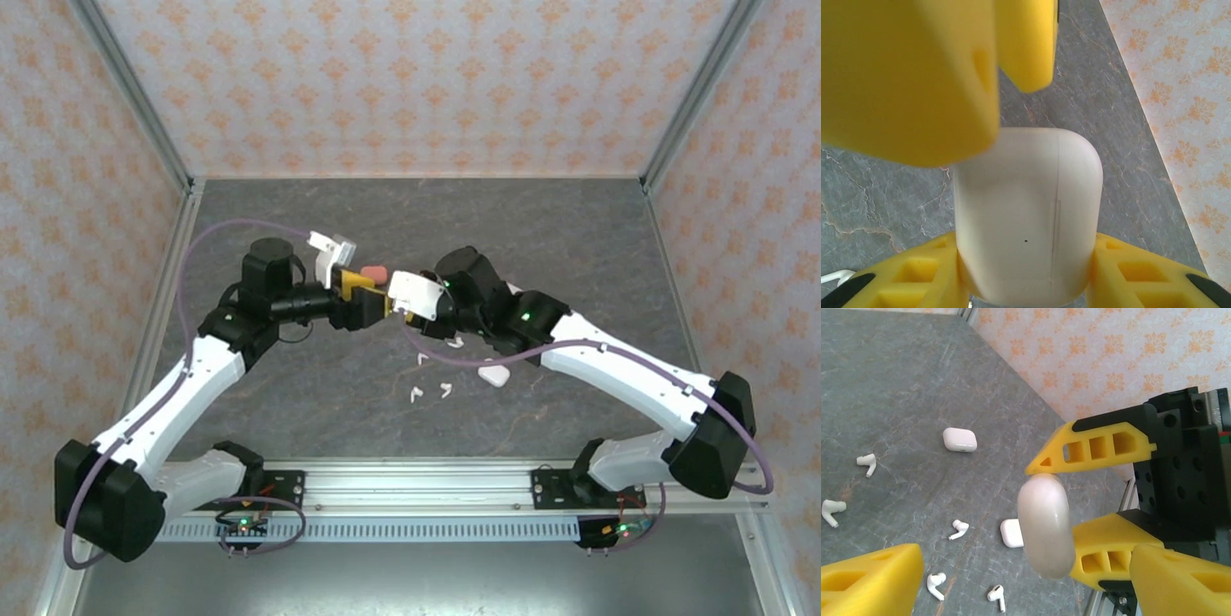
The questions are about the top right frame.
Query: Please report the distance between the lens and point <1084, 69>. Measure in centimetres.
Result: 51.6 cm
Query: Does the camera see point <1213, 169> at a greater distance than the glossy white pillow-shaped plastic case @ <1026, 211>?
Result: yes
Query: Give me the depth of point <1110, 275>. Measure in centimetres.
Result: 6.3 cm
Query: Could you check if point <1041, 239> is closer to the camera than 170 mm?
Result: yes
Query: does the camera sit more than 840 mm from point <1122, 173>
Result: no
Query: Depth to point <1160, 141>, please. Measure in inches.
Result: 22.6 in
